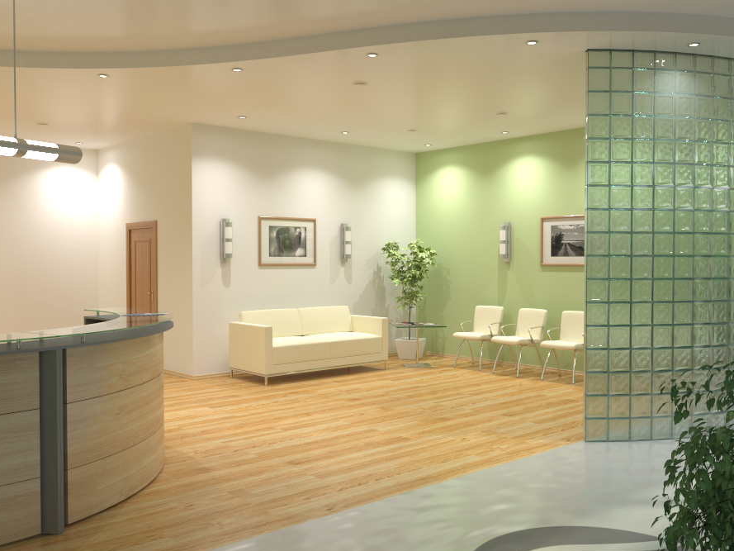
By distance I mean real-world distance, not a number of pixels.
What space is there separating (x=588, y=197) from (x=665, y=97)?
3.60ft

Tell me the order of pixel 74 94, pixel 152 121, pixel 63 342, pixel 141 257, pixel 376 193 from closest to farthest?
pixel 63 342 → pixel 74 94 → pixel 152 121 → pixel 141 257 → pixel 376 193

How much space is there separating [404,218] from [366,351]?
9.30 feet

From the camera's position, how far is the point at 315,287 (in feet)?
35.8

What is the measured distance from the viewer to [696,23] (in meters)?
5.74

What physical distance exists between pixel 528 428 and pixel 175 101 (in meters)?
5.20

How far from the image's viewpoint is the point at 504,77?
23.4ft

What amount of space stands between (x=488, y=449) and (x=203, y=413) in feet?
10.00

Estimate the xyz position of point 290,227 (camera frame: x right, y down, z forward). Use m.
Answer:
(-1.11, -0.69, 10.58)

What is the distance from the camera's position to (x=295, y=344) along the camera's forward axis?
30.8 feet

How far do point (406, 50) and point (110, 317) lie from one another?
3.39m

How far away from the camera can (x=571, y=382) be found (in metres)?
9.35

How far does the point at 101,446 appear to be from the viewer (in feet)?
14.9

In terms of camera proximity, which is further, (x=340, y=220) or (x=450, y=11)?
(x=340, y=220)

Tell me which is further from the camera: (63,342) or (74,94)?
(74,94)

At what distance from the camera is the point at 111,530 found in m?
4.25

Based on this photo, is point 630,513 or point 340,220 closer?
point 630,513

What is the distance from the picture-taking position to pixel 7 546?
4028 millimetres

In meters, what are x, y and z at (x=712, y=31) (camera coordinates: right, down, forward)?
(2.74, -1.93, 5.78)

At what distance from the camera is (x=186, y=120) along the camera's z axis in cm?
939

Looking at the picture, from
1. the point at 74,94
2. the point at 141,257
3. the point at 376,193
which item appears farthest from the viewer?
the point at 376,193

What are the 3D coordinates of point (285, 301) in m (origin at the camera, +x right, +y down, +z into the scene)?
(-1.18, 0.37, 10.55)

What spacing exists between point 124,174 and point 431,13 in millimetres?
6873
